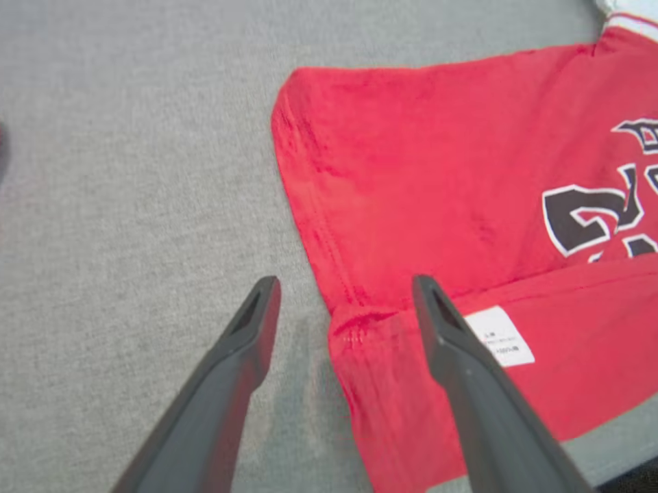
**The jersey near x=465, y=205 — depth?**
About 7.5 in from the camera.

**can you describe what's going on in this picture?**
a red garment with black and white lettering is spread out on a grey surface, with part of it folded over and a small white tag showing. two dark gripper fingers reach in from the bottom, close to the edge of the fabric. a bit of something dark also shows at the left edge.

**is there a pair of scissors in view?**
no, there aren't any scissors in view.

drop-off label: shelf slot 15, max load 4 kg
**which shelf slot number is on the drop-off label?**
the label says shelf slot 15.

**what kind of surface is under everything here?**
a plain grey, fabric-like surface

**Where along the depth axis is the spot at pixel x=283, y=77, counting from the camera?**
Somewhere near 8.7 in.

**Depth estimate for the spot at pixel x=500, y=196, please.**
About 7.5 in from the camera.

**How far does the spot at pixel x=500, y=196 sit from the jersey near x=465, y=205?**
roughly 0.9 in

